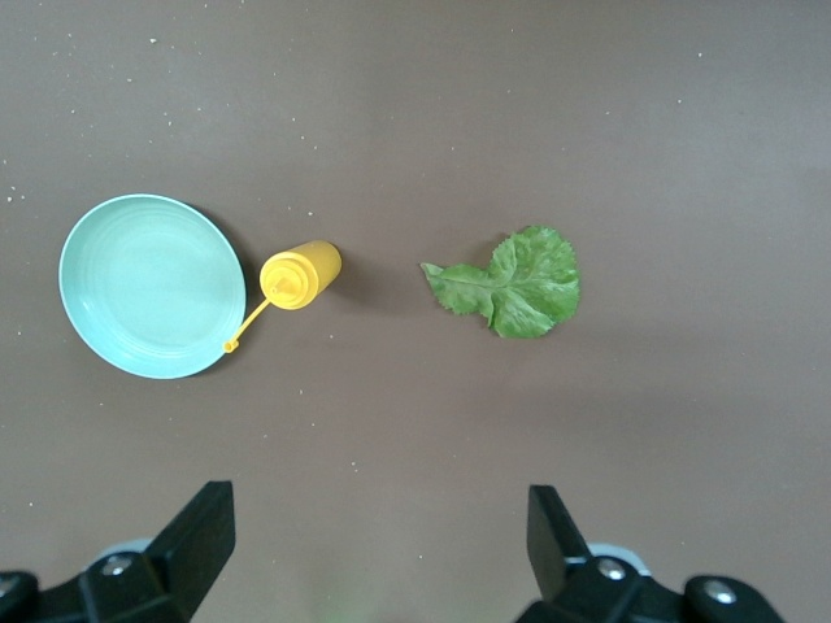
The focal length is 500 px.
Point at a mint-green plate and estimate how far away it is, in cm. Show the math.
Pixel: (151, 282)
Edge pixels: (65, 242), (235, 328)
Size in the image = √((235 − 65)² + (328 − 242)²) = 191 px
Actual size ≈ 19.4 cm
Depth = focal length × actual size ÷ size in the image = 500 × 19.4 ÷ 191 = 50.8 cm
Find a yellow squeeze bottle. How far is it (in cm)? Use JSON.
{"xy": [299, 273], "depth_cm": 39.6}
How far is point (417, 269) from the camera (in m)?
0.544
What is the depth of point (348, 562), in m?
0.628
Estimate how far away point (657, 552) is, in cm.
61.8
